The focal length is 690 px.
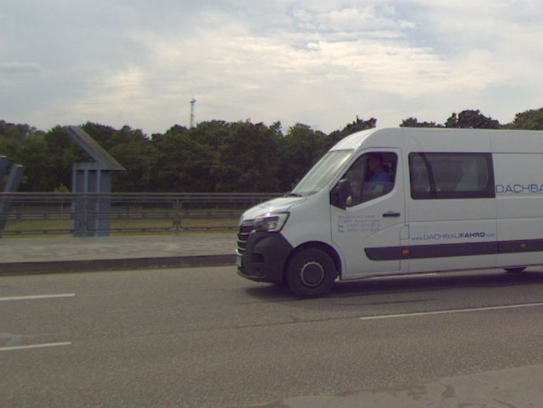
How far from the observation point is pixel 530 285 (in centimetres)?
991

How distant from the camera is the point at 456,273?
451 inches

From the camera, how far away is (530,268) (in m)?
11.6

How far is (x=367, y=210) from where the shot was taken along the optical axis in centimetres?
988

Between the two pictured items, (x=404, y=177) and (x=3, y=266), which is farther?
(x=3, y=266)

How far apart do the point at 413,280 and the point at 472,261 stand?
0.99 m

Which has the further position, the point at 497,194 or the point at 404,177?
the point at 404,177

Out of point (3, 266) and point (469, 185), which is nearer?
point (469, 185)

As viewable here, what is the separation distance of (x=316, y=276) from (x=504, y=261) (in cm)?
317

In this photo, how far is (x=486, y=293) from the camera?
30.1 ft

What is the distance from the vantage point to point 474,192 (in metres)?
10.2

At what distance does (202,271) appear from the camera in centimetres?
1283

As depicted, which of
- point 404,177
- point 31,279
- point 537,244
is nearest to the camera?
point 537,244

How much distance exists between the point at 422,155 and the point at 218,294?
3610 mm

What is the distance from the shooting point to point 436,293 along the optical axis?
375 inches

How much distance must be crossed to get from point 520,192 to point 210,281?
5.07 metres

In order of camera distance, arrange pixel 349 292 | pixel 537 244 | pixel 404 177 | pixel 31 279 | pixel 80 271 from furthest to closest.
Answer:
pixel 80 271 → pixel 31 279 → pixel 404 177 → pixel 537 244 → pixel 349 292

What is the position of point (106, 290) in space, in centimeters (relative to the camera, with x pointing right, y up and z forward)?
(-226, -117, 1071)

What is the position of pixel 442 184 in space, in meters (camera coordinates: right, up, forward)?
(2.54, 0.27, 10.12)

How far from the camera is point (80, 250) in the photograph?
49.0 feet

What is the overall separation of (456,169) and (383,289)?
2076 mm

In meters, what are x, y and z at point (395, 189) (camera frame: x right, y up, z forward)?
(1.75, 0.20, 9.69)

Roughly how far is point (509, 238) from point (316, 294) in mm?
3154
